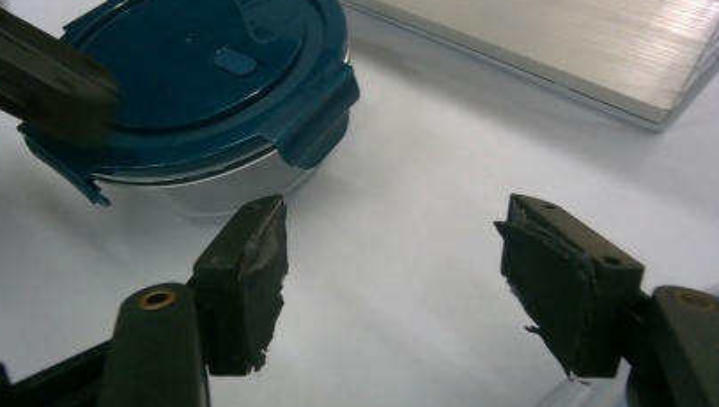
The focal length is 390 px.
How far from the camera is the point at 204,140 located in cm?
14.8

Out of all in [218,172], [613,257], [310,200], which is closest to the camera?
[613,257]

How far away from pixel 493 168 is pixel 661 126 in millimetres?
98

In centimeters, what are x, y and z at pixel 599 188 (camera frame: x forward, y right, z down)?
(20.0, 12.6, -0.8)

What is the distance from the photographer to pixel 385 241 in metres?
0.194

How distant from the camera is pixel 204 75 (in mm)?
166

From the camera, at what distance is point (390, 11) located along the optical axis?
0.916 feet

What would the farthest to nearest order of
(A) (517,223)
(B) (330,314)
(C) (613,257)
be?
(B) (330,314) > (A) (517,223) > (C) (613,257)

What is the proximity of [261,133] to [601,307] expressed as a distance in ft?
0.399

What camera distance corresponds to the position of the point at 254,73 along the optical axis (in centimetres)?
16.3

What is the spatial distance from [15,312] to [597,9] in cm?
38.3

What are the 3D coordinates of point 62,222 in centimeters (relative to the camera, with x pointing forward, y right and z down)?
(21.6, -16.7, 1.0)

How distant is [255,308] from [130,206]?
0.608 ft

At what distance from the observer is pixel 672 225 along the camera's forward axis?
7.31 inches

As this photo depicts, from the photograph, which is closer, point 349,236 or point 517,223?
point 517,223

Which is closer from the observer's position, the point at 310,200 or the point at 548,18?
the point at 310,200

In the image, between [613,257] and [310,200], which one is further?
[310,200]

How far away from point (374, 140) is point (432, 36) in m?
0.099

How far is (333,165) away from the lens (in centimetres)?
22.2

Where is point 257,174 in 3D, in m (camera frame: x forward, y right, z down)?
(0.169, -0.044, -0.013)

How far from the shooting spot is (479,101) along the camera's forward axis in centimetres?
23.9

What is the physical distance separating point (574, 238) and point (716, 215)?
171 mm

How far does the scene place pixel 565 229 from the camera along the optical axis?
3.19 inches
